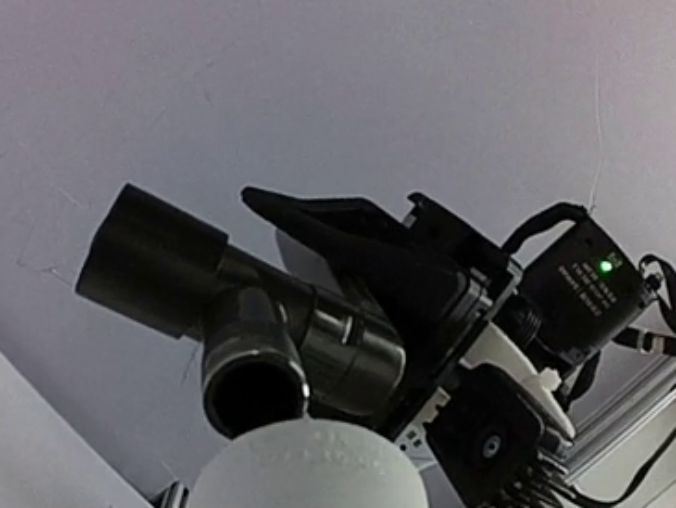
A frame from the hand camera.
please estimate depth for the faucet at pixel (245, 317) About 13.2cm.
Between the point at (280, 362) and the point at (330, 52), which is nearer the lens? The point at (280, 362).
how far the point at (56, 345) from the faucet at pixel (245, 317) About 65.6cm.
Would you say the point at (291, 310) sits under 30cm away from the camera? Reply YES or NO. YES.
Would the point at (141, 432) be farther from the viewpoint than the point at (562, 286)? Reply YES or NO. YES.
Could you work out the distance between the point at (562, 286) and the point at (291, 310)? About 17.9cm.
the depth at the point at (30, 212)? About 67.3cm.
